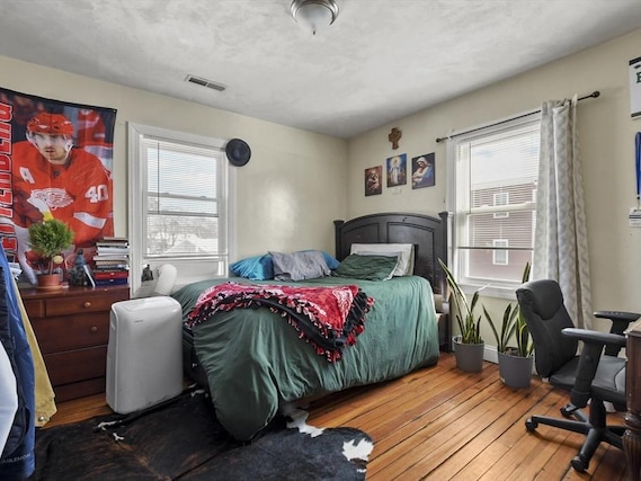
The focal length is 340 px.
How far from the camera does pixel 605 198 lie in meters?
2.41

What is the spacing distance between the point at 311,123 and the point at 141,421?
10.9 ft

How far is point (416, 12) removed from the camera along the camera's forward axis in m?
2.07

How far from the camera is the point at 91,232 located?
2863mm

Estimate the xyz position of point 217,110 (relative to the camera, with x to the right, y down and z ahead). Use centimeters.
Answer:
(-108, -137, 357)

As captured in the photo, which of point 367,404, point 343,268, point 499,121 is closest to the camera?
point 367,404

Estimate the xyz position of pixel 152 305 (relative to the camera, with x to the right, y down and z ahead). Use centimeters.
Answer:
(-113, 44, 228)

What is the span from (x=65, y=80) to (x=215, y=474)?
3.14m

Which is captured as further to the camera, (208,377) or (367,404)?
(367,404)

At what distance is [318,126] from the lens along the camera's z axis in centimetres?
413

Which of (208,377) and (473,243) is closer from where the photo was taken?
(208,377)

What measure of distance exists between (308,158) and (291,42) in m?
1.92

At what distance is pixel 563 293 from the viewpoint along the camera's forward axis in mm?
2460

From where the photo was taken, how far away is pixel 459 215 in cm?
334

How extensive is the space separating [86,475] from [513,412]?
2419 millimetres

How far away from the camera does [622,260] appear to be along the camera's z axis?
2.33m

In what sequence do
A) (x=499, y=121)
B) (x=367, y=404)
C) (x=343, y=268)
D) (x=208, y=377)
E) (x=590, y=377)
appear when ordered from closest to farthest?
1. (x=590, y=377)
2. (x=208, y=377)
3. (x=367, y=404)
4. (x=499, y=121)
5. (x=343, y=268)

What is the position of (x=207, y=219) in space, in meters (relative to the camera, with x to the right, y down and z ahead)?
(-1.19, -0.23, 3.56)

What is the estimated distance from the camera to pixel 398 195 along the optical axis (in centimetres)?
389

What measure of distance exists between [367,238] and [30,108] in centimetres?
334

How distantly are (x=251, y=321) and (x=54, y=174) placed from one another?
85.7 inches

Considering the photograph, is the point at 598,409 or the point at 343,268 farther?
the point at 343,268

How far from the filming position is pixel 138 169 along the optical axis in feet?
10.2
